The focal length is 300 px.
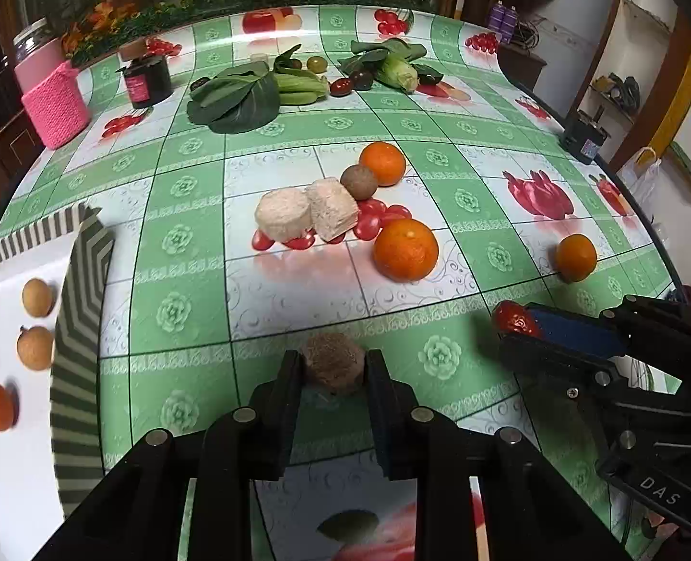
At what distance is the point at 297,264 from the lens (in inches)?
6.03

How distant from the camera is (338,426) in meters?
0.11

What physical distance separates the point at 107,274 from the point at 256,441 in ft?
0.48

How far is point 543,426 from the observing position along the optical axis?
117 mm

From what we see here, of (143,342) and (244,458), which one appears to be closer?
(244,458)

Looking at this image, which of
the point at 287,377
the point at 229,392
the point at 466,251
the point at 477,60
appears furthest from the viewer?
the point at 477,60

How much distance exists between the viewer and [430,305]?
14.9 centimetres

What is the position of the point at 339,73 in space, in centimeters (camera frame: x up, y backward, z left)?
(25.7, -30.1, 0.5)

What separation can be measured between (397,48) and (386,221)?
28.0 centimetres

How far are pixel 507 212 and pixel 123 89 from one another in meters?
0.53

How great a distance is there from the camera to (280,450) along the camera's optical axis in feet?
0.23

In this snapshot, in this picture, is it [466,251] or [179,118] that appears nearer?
[466,251]

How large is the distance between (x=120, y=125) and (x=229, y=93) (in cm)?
14.9

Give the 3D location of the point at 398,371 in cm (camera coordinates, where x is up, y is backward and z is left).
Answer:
(-4.2, -13.0, -2.4)

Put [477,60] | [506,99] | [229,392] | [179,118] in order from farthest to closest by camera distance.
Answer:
[477,60] → [506,99] → [179,118] → [229,392]

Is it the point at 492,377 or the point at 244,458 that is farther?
the point at 492,377

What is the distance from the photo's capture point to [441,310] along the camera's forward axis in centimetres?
14.8

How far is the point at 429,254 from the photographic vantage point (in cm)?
13.8

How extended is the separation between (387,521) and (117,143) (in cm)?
36.2

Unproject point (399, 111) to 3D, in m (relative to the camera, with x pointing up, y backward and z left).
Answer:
(0.165, -0.253, -0.054)

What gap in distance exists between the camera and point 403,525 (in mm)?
91

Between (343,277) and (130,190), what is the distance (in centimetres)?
17.6

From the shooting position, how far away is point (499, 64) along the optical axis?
15.97 inches
